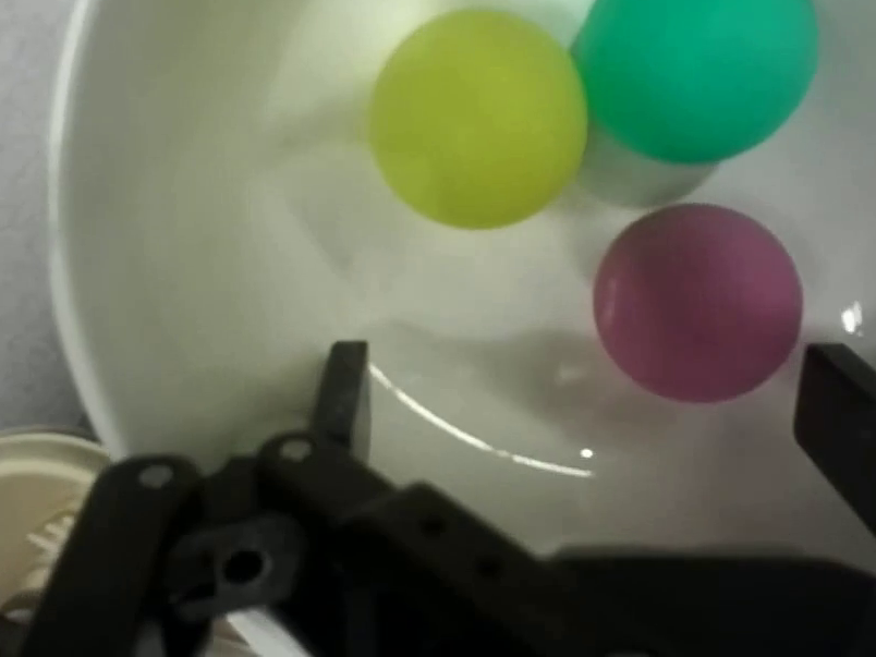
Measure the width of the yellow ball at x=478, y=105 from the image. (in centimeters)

4.0 centimetres.

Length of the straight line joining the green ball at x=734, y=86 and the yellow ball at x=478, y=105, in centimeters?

4.3 centimetres.

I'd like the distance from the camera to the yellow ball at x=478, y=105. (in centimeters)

14.2 centimetres.

